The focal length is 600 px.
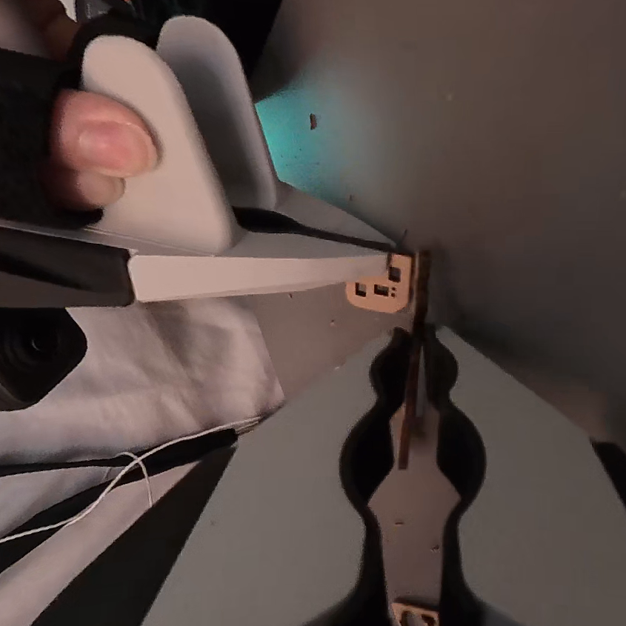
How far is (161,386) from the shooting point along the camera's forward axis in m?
0.39

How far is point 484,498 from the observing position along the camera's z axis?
8.0 centimetres

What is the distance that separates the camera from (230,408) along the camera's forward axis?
39.7 centimetres

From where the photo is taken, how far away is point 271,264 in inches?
6.25

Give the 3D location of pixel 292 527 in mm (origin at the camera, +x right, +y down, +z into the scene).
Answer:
(-2, 29, 80)

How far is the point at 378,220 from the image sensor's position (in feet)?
0.57

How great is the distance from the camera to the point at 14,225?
168 mm

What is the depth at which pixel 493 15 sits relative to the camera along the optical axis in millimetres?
114

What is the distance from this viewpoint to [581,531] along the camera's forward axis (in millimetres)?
72

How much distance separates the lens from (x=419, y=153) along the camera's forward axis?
0.483 ft
